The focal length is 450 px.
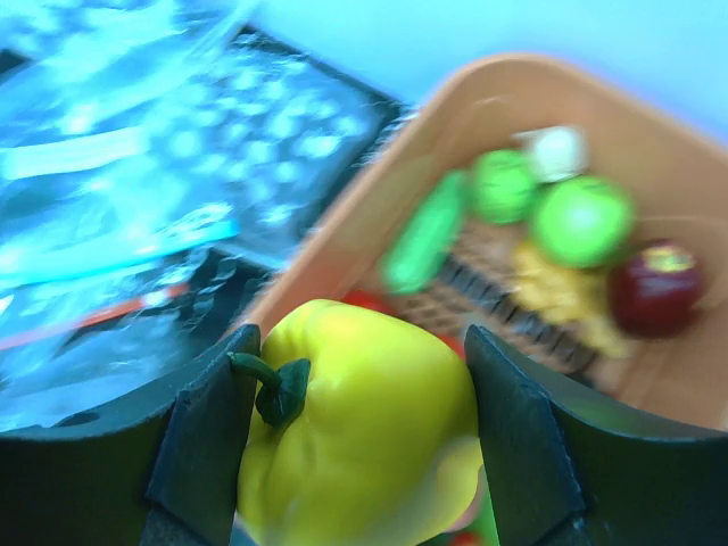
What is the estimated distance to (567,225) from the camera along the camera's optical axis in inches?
14.98

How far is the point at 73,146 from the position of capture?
0.438m

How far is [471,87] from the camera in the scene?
36.2 centimetres

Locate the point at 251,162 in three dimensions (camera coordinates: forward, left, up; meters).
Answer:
(0.493, 0.129, 0.129)

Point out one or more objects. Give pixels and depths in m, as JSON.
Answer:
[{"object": "yellow pepper", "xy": [364, 438], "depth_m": 0.106}, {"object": "cucumber", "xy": [427, 233], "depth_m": 0.407}]

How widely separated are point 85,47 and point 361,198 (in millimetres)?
426

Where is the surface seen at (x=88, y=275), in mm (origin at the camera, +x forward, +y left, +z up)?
(456, 290, 2)

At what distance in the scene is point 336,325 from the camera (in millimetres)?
123

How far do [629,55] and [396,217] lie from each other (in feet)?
0.704

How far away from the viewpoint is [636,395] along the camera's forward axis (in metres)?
0.356

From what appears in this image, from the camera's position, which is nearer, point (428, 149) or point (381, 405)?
point (381, 405)

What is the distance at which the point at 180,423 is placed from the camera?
8.4 cm

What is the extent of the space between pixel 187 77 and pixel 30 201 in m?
0.212

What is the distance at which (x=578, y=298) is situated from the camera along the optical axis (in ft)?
1.317

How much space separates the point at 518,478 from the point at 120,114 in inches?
21.44

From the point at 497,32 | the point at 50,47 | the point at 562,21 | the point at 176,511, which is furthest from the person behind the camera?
the point at 50,47

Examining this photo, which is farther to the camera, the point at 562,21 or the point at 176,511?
the point at 562,21

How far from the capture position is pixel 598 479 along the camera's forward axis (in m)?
0.064
